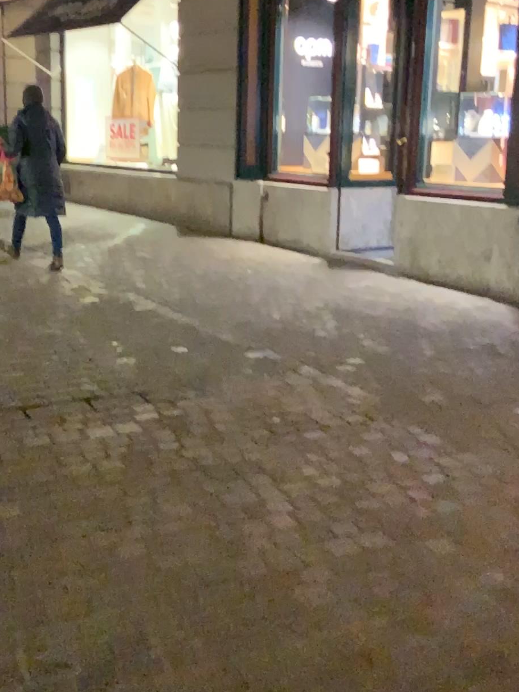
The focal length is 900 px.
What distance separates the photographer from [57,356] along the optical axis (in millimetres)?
4689

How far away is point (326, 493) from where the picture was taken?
324 cm

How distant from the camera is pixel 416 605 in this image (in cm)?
253

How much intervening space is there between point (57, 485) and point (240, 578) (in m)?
0.88

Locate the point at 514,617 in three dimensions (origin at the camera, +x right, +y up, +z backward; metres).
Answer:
(0.69, -0.73, -2.51)

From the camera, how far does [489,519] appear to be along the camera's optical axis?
10.2 feet

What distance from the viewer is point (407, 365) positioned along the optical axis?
493 centimetres

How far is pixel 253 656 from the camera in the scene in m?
2.26

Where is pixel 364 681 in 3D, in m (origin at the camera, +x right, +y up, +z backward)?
(0.25, -0.78, -2.19)

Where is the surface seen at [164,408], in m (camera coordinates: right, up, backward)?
(-0.42, -0.27, -4.01)

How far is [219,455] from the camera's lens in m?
3.52

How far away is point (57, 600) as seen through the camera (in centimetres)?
246

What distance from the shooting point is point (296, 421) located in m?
3.96
